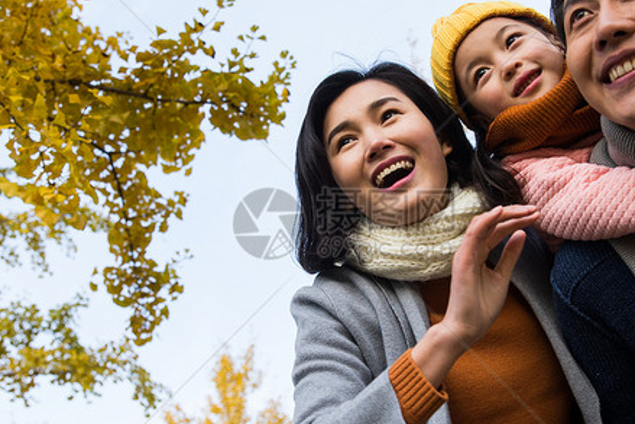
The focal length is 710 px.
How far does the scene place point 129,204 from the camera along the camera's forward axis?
2.85 metres

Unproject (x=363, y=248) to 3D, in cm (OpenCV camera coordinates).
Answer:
(11, 9, 169)

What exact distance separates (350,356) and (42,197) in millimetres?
1209

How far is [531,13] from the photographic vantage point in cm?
198

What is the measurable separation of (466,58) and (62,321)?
13.5 feet

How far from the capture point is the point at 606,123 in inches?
57.2

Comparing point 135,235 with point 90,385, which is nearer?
point 135,235

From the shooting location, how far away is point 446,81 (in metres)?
1.98

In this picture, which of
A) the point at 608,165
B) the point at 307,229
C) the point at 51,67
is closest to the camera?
the point at 608,165

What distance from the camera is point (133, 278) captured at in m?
2.91

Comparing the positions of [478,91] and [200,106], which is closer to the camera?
[478,91]

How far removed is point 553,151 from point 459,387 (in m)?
0.61

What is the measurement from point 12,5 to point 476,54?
5.52 feet

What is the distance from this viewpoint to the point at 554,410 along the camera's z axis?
1.56 m

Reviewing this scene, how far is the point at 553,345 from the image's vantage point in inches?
62.9

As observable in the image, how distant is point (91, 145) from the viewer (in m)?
2.50

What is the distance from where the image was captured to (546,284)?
1718mm

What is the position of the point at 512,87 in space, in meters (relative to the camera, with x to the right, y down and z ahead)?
(0.50, -0.32, 1.78)

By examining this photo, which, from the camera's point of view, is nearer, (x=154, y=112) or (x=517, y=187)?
(x=517, y=187)

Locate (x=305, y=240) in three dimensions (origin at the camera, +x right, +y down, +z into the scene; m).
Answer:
(-0.03, 0.08, 1.83)

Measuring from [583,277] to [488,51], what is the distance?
0.71 m

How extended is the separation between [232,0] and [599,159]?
1565 mm

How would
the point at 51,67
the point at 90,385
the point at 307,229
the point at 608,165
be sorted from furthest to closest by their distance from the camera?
the point at 90,385 > the point at 51,67 > the point at 307,229 > the point at 608,165
